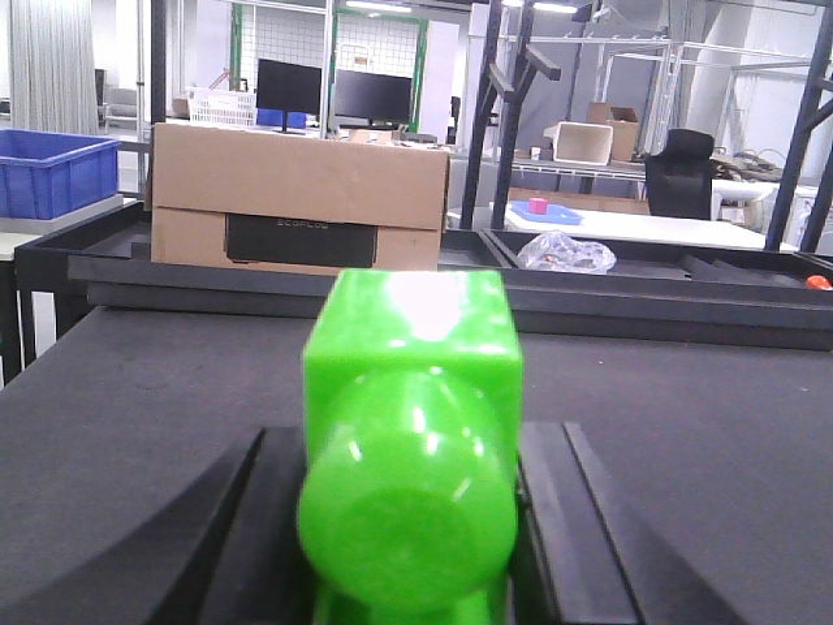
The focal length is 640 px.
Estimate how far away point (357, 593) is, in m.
0.09
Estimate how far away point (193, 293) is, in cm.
99.7
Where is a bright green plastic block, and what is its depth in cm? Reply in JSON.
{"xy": [410, 378], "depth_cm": 9.1}
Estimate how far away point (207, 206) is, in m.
0.99
